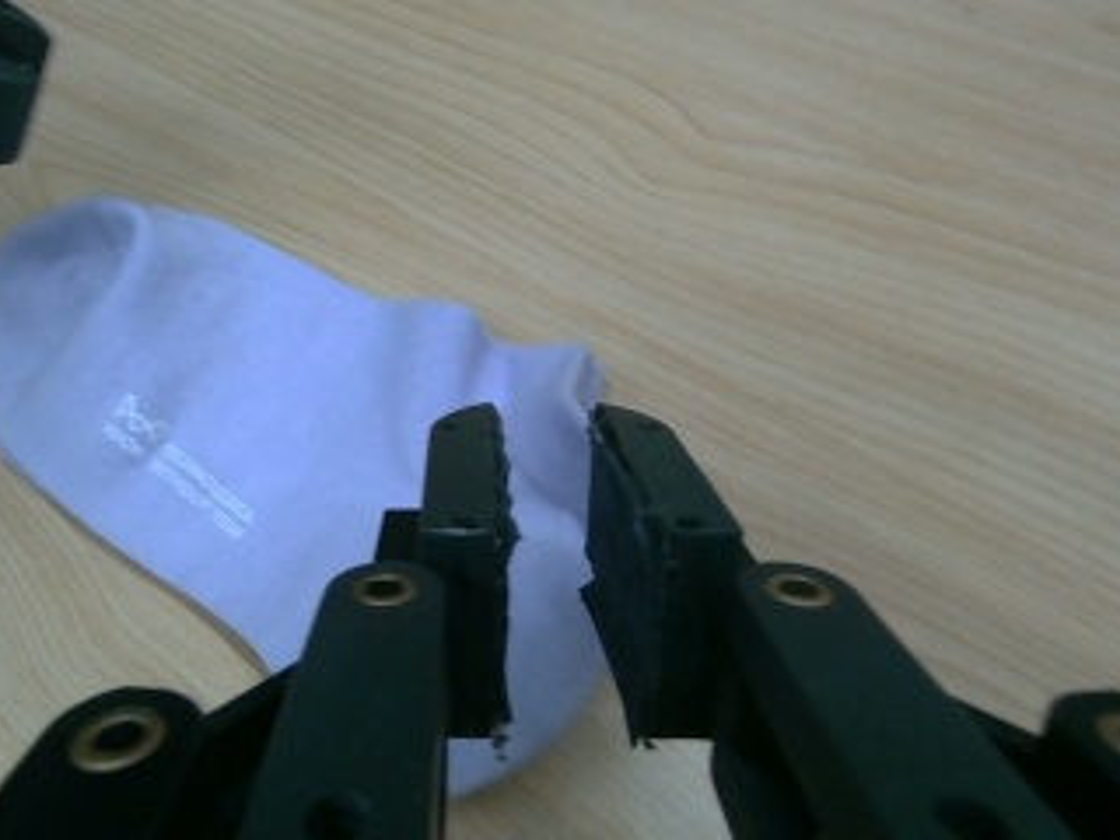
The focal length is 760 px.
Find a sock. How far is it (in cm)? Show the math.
Position in the image: (215, 393)
Endpoints: (204, 604), (408, 303)
Span in the image = sqrt((408 - 204)**2 + (604 - 303)**2) = 364 px
Physical span ~ 8.3 cm
Distance = focal length * physical span / span in the image = 760 * 8.3 / 364 = 17.3 cm
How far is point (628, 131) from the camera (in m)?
0.22
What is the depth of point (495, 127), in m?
0.23
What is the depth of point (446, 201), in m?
0.21
